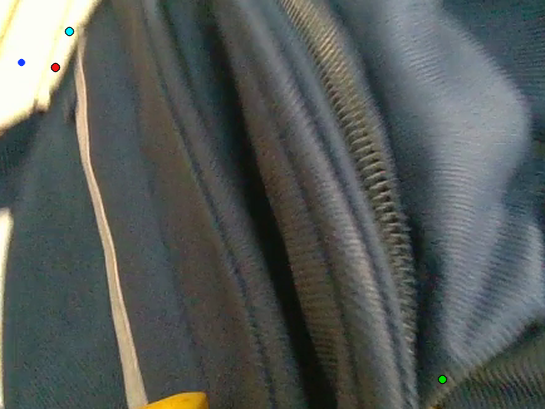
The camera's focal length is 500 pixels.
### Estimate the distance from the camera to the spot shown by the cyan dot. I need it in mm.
It's roughly 484 mm from the lens.

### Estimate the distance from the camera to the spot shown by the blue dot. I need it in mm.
Somewhere near 508 mm.

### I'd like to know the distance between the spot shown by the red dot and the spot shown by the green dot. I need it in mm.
Roughly 479 mm in a straight line.

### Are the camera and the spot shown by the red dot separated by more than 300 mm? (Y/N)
Y

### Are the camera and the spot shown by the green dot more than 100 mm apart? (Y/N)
N

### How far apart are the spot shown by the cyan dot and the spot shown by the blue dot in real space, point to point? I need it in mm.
That's roughly 66 mm.

